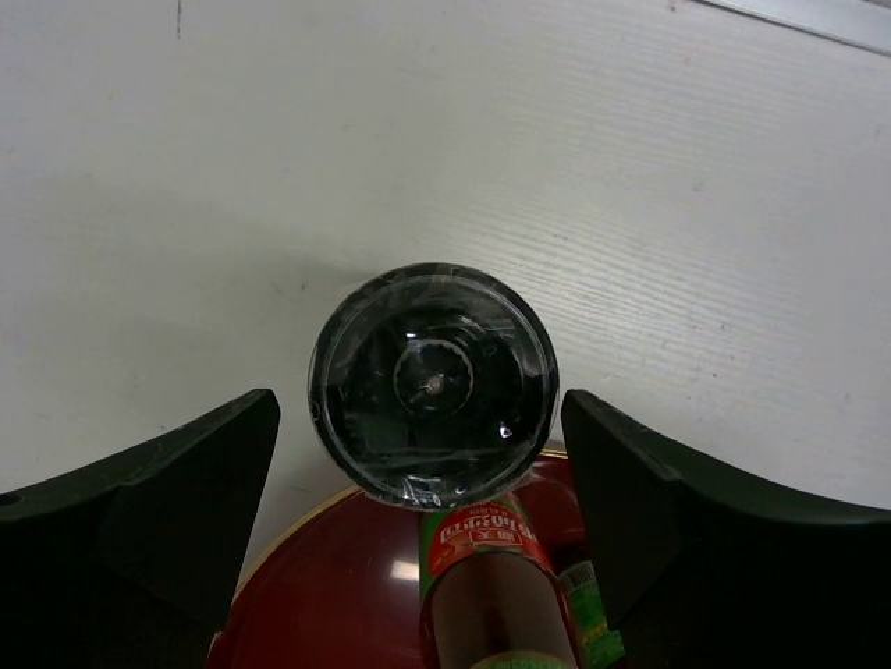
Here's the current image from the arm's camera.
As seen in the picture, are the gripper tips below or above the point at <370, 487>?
Above
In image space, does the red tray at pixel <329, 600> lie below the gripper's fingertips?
Yes
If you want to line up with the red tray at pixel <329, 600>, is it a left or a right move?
Left
